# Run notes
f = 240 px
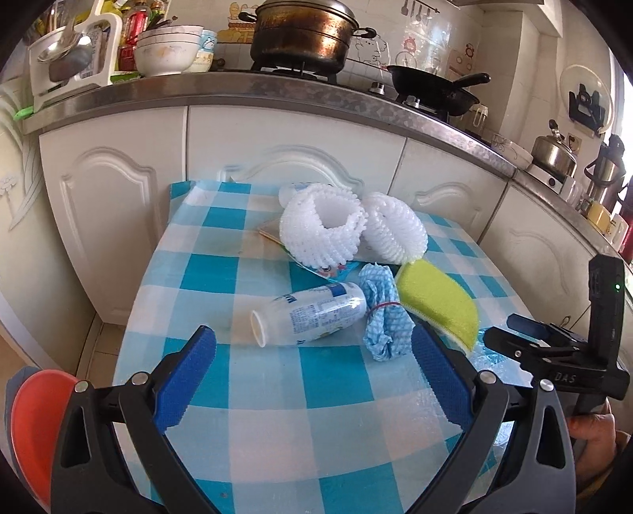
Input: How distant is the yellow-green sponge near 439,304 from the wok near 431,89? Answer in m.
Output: 0.617
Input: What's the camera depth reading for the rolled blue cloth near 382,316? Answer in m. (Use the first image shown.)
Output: 0.203
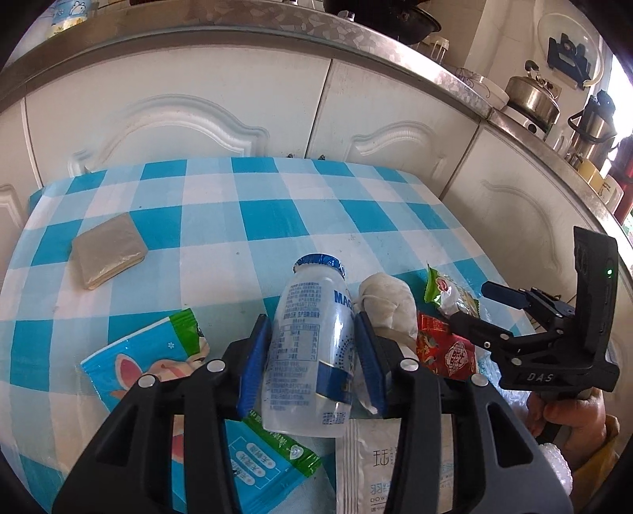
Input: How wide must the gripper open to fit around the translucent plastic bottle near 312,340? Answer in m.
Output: 0.034
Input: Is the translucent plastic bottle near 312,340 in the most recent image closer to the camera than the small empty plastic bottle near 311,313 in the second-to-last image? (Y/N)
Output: Y
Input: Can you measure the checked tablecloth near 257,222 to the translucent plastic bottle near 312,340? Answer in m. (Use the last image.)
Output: 0.149
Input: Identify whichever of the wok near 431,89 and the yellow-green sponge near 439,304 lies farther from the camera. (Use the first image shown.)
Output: wok
